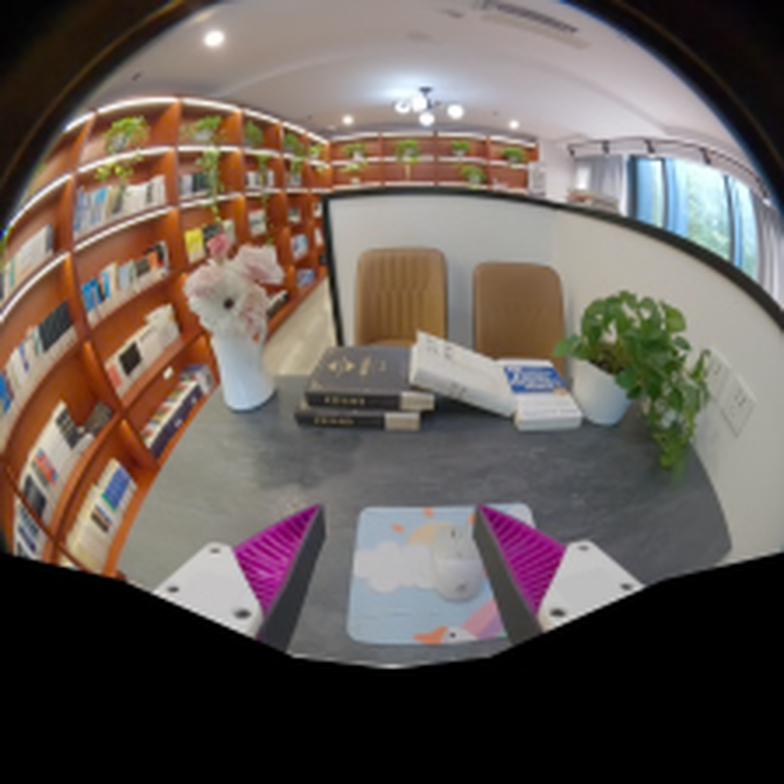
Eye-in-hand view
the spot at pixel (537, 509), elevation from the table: 0.0 centimetres.
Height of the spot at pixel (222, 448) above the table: 0.0 centimetres.
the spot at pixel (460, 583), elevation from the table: 3.0 centimetres.
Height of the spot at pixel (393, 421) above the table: 1.9 centimetres.
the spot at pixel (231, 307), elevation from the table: 24.0 centimetres.
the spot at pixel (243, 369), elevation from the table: 9.0 centimetres.
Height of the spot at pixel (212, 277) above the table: 30.5 centimetres.
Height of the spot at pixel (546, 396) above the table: 2.9 centimetres.
